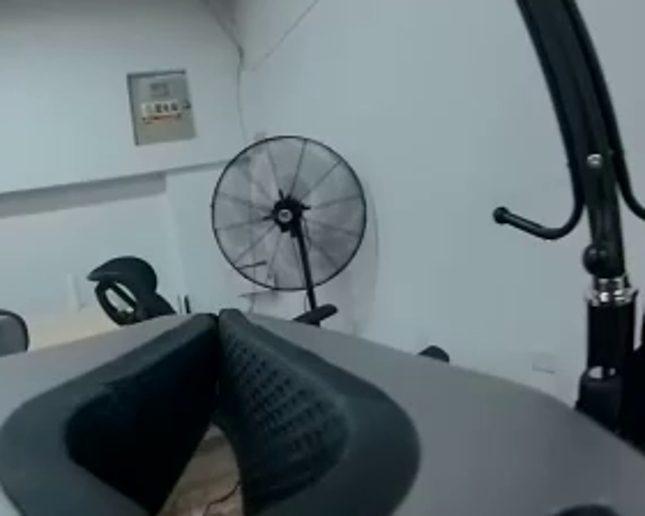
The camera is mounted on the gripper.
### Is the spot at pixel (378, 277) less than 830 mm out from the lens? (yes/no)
No.

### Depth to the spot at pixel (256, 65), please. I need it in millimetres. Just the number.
2415

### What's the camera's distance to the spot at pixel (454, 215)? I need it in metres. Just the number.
1.544

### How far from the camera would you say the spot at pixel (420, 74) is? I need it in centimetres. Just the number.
141.8

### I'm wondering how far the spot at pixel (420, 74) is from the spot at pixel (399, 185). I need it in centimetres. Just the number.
53.2

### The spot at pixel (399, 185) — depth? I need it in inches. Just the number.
68.2

